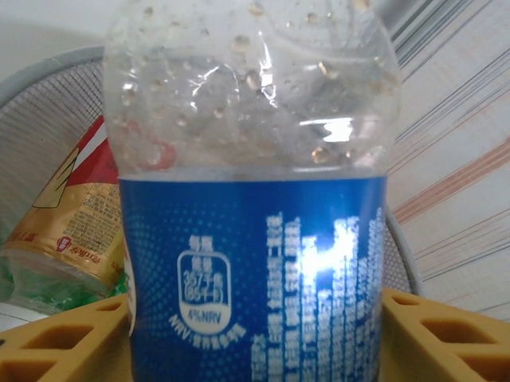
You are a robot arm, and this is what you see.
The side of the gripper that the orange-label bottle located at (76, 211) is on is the left.
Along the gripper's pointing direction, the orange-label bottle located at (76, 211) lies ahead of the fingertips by 0.062 meters.
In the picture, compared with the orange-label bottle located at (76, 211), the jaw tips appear lower.
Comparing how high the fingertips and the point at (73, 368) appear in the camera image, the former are higher.
